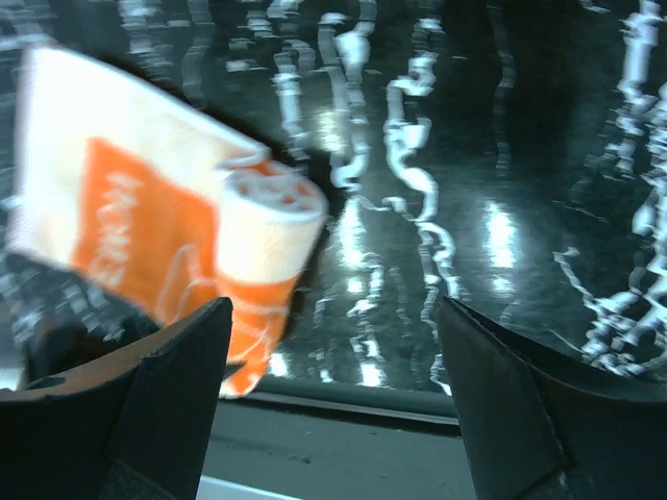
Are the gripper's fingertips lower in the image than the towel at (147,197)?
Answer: Yes
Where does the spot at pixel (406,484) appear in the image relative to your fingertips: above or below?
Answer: Below
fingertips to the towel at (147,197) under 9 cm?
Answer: No
